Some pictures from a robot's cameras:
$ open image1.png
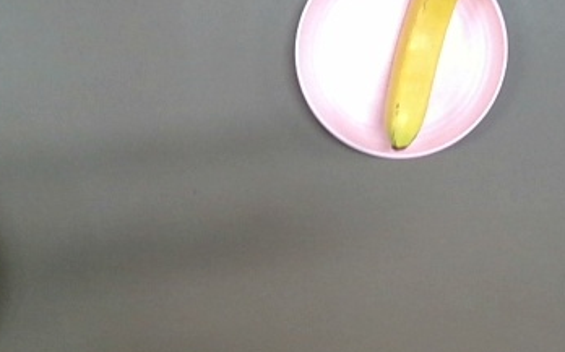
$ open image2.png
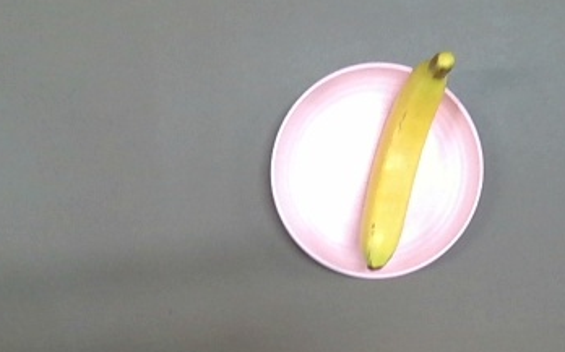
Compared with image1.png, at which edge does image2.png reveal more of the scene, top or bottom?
Top.
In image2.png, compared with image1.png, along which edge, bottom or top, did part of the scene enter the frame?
Top.
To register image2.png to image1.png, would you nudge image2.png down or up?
Up.
